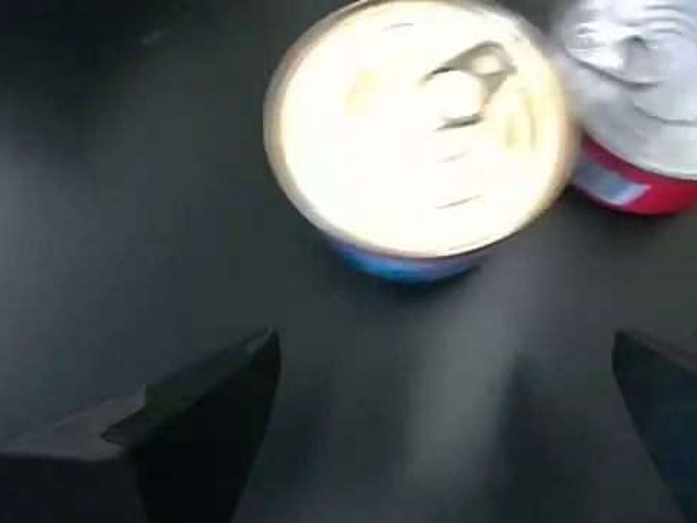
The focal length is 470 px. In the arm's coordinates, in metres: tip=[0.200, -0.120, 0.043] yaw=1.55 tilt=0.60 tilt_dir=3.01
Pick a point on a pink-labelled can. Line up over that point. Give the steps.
Pink-labelled can: at (690, 73)
Going straight down, the gripper lands at: (421, 360)
Offset right in the image ≈ 0.083 m
Offset up in the image ≈ 0.090 m
Image right, in the arm's axes = (cos(yaw), sin(yaw)) = (cos(1.55), sin(1.55)) = (0.021, 1.000)
Image up, in the arm's axes = (-sin(yaw), cos(yaw)) = (-1.000, 0.021)
Move = offset right × image right + offset up × image up = 0.083 × (0.021, 1.000) + 0.090 × (-1.000, 0.021) = (-0.088, 0.085) m
Target = tip + move = (0.200, -0.120) + (-0.088, 0.085) = (0.112, -0.035) m
Distance to move = √((-0.088)² + 0.085²) = 0.122 m
Lined up before moving (within 0.02 m)? 0.122 ≥ 0.02, so no
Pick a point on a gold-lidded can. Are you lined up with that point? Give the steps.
Gold-lidded can: at (397, 64)
Going straight down, the gripper lands at: (421, 360)
Offset right in the image ≈ -0.013 m
Offset up in the image ≈ 0.079 m
Image right, in the arm's axes = (cos(yaw), sin(yaw)) = (cos(1.55), sin(1.55)) = (0.021, 1.000)
Image up, in the arm's axes = (-sin(yaw), cos(yaw)) = (-1.000, 0.021)
Move = offset right × image right + offset up × image up = -0.013 × (0.021, 1.000) + 0.079 × (-1.000, 0.021) = (-0.079, -0.011) m
Target = tip + move = (0.200, -0.120) + (-0.079, -0.011) = (0.121, -0.131) m
Distance to move = √((-0.079)² + (-0.011)²) = 0.080 m
Lined up (within 0.02 m)? 0.080 ≥ 0.02, so no
